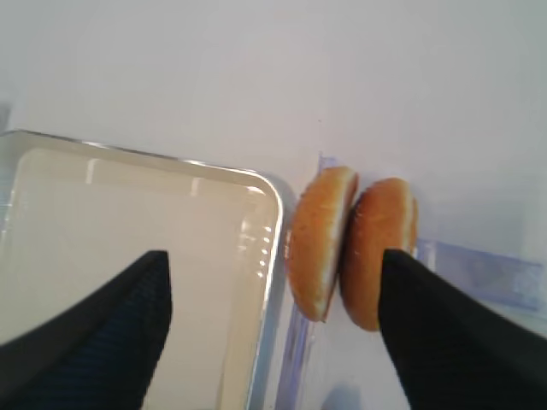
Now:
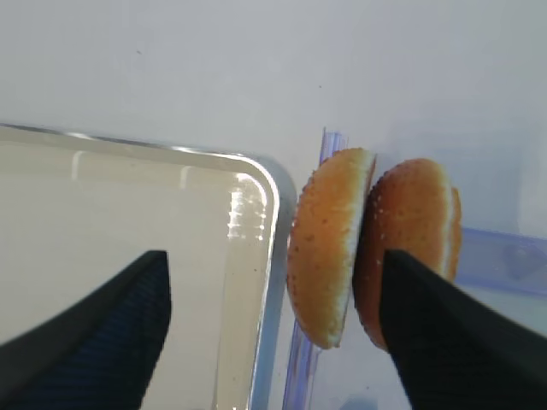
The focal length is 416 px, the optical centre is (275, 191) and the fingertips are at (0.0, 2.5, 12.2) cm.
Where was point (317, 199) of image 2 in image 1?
[309, 200]
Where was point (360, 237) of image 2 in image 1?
[344, 233]
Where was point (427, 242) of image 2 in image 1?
[392, 237]
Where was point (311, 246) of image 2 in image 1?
[304, 233]
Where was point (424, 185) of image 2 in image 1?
[391, 196]
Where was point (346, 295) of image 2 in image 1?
[329, 271]
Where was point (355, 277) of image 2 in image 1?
[338, 266]
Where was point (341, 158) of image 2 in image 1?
[329, 172]
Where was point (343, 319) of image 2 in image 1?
[327, 291]
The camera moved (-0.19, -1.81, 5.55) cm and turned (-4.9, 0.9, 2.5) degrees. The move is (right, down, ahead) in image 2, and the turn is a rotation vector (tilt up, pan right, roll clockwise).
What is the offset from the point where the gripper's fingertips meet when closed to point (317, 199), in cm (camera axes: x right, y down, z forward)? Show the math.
Same point in image 1: (309, 200)
Lens distortion: small
Corrected for the turn = (309, 200) rotated by (4.9, -0.9, -2.5) degrees = (302, 163)
Disparity in y = 163 - 199 = -36 px
Pixels from centre = 163 - 191 = -28 px
Depth = (focal length * move down - pixels from centre * move ahead) / disparity = (416 * (-1.81) - (-28) * 5.55) / (-36) = (-752.96 - (-155.4)) / (-36) = -597.56 / (-36) = 16.6 cm
Right of the camera = (x - centre x) * depth / focal length = (317 - 275) * 16.6 / 416 = 1.7 cm
Down from the camera = (y - centre y) * depth / focal length = (199 - 191) * 16.6 / 416 = 0.3 cm
Offset = (right, down, depth) - fingertips = (1.7, 0.3, 16.6) - (0.0, 2.5, 12.2) = (1.7, -2.2, 4.4) cm
If I closed now, would that point be between the fingertips? no
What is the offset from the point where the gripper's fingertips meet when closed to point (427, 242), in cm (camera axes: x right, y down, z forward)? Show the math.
Same point in image 1: (392, 237)
Lens distortion: small
Corrected for the turn = (392, 237) rotated by (4.9, -0.9, -2.5) degrees = (385, 196)
Disparity in y = 196 - 242 = -46 px
Pixels from centre = 196 - 191 = 5 px
Depth = (focal length * move down - pixels from centre * move ahead) / disparity = (416 * (-1.81) - 5 * 5.55) / (-46) = (-752.96 - 27.75) / (-46) = -780.71 / (-46) = 17.0 cm
Right of the camera = (x - centre x) * depth / focal length = (427 - 275) * 17.0 / 416 = 6.2 cm
Down from the camera = (y - centre y) * depth / focal length = (242 - 191) * 17.0 / 416 = 2.1 cm
Offset = (right, down, depth) - fingertips = (6.2, 2.1, 17.0) - (0.0, 2.5, 12.2) = (6.2, -0.4, 4.8) cm
If I closed now, would that point be between the fingertips? no
